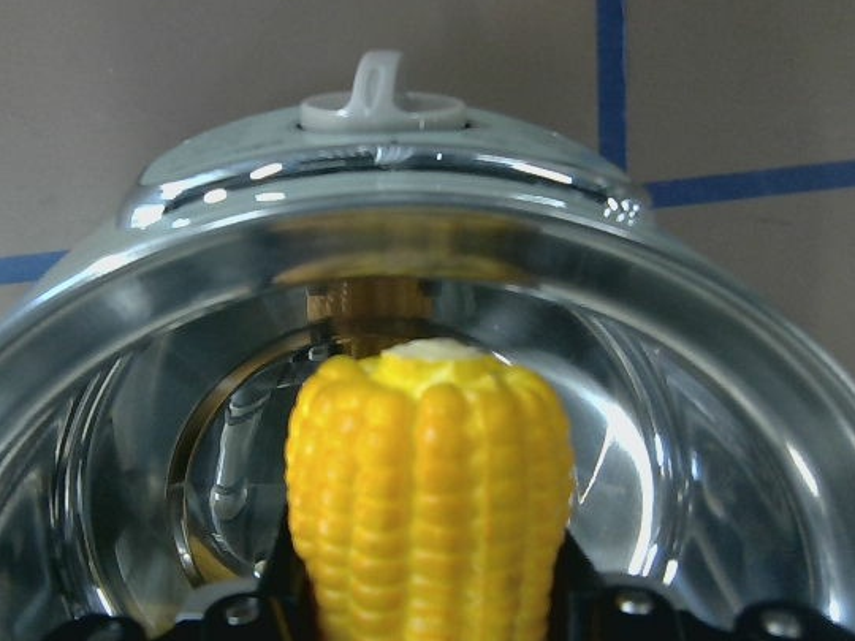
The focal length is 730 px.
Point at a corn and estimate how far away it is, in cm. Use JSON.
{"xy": [428, 448], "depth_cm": 12.1}
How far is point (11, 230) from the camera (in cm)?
25.9
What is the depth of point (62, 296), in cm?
13.2
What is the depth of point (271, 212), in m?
0.133
